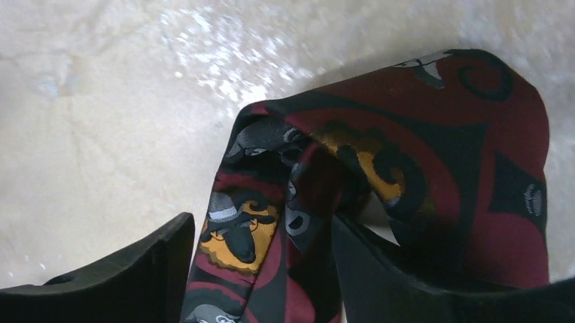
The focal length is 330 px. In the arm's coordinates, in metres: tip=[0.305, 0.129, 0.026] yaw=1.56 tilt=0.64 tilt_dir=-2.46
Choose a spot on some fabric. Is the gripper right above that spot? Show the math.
Fabric: at (423, 133)
Going straight down, the gripper lands at: (262, 219)
Offset right in the image ≈ 0.058 m
Offset up in the image ≈ 0.051 m
Image right, in the arm's axes = (cos(yaw), sin(yaw)) = (cos(1.56), sin(1.56)) = (0.011, 1.000)
Image up, in the arm's axes = (-sin(yaw), cos(yaw)) = (-1.000, 0.011)
Move = offset right × image right + offset up × image up = 0.058 × (0.011, 1.000) + 0.051 × (-1.000, 0.011) = (-0.050, 0.059) m
New position = tip + move = (0.305, 0.129) + (-0.050, 0.059) = (0.255, 0.188) m
Distance to move = √((-0.050)² + 0.059²) = 0.077 m
Lined up (within 0.02 m)? 0.077 ≥ 0.02, so no
